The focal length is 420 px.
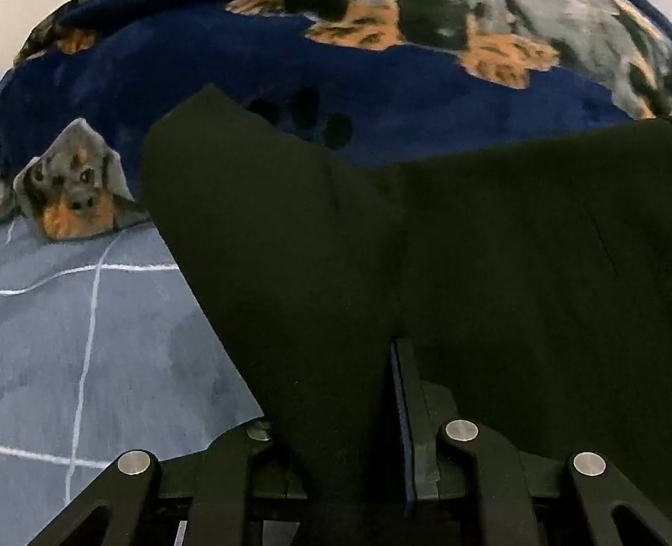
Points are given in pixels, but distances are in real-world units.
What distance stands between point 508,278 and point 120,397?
19.7 cm

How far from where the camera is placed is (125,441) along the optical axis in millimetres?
184

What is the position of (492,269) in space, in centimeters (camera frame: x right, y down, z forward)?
(5.2, -0.1, 13.4)

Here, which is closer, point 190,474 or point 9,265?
point 190,474

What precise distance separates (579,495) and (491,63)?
0.881 feet

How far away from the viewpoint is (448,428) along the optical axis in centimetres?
8.1

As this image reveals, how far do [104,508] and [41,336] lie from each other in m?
0.21

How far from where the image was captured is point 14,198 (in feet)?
0.88

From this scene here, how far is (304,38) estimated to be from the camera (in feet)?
0.78

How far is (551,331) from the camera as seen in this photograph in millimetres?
124

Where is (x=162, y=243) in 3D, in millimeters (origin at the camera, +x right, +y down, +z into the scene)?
(-115, -18, 261)

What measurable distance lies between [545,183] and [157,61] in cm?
24.6

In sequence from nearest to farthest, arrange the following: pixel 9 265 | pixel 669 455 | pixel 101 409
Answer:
pixel 669 455 → pixel 101 409 → pixel 9 265

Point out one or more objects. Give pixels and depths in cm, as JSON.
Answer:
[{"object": "dog-print blanket", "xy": [358, 50], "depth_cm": 23.8}, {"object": "blue checked bedsheet", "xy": [36, 351], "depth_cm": 21.0}, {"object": "black pants", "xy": [529, 296], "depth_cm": 13.0}]

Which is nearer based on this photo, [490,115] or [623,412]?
[623,412]

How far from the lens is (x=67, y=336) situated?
21.8 centimetres

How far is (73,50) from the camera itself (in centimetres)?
27.6

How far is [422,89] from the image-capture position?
24.4 cm
